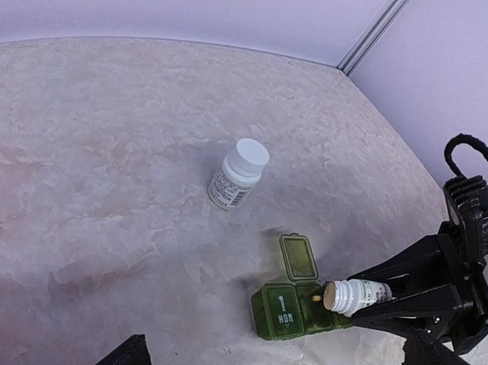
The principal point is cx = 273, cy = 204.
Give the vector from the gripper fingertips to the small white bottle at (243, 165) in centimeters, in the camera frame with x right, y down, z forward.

(-2.4, -8.0, 13.0)

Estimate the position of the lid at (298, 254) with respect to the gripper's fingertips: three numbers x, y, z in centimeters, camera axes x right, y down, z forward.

(1.9, -1.0, 14.7)

